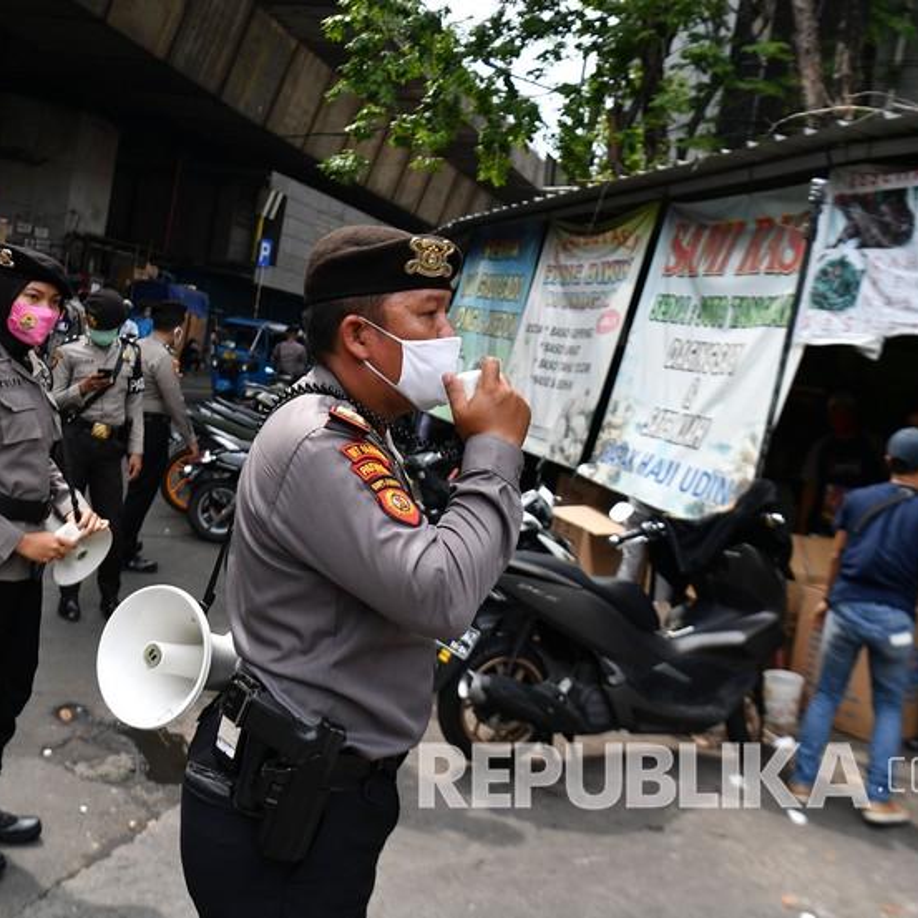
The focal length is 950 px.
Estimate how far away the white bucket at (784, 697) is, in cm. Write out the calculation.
Endpoints: (787, 669), (776, 733)
Physical span ≈ 34.7 cm
Apparent span = √((787 − 776)² + (733 − 669)²) = 65 px
Depth = focal length × physical span ÷ apparent span = 950 × 34.7 ÷ 65 = 507.2 cm
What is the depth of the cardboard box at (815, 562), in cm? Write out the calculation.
Endpoints: (810, 535), (810, 584)
Physical span ≈ 30.5 cm
Apparent span = 584 − 535 = 49 px
Depth = focal length × physical span ÷ apparent span = 950 × 30.5 ÷ 49 = 591.3 cm
